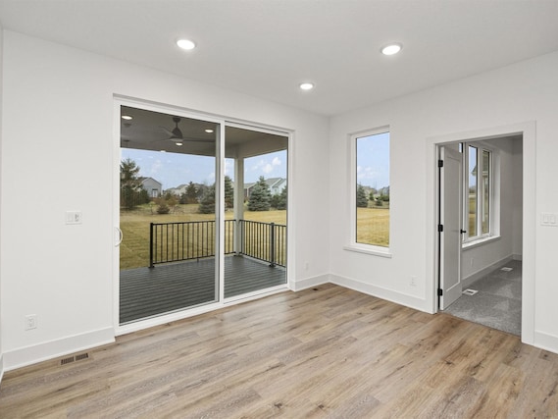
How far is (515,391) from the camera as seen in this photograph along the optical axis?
2198 mm

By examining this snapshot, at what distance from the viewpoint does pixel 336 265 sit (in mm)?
4874

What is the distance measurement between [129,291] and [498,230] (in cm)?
656

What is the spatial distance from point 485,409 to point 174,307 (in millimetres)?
2995

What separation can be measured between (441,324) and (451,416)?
5.15ft

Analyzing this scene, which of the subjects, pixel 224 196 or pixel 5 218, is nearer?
pixel 5 218

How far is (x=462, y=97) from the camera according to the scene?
3.35 metres

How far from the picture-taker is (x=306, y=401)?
208 centimetres

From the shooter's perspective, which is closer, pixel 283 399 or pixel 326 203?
pixel 283 399

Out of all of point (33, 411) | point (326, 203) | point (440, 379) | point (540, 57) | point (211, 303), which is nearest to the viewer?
point (33, 411)

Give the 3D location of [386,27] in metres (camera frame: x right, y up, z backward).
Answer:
(0.85, 1.43, -2.36)

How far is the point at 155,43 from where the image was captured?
263 centimetres

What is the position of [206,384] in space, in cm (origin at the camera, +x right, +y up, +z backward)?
(-55, -132, -227)

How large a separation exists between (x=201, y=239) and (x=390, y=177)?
8.71ft

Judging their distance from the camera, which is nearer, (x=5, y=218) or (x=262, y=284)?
(x=5, y=218)

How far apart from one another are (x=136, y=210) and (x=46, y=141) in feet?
3.20

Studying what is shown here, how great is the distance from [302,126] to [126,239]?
290 cm

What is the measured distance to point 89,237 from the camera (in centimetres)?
280

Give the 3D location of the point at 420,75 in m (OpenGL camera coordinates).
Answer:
(1.52, 1.45, -3.24)

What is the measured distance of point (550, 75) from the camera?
2.76m

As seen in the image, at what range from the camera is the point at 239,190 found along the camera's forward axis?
4026mm

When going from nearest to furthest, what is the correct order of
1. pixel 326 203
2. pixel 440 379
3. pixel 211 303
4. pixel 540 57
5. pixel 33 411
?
pixel 33 411 < pixel 440 379 < pixel 540 57 < pixel 211 303 < pixel 326 203

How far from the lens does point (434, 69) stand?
3.10 meters
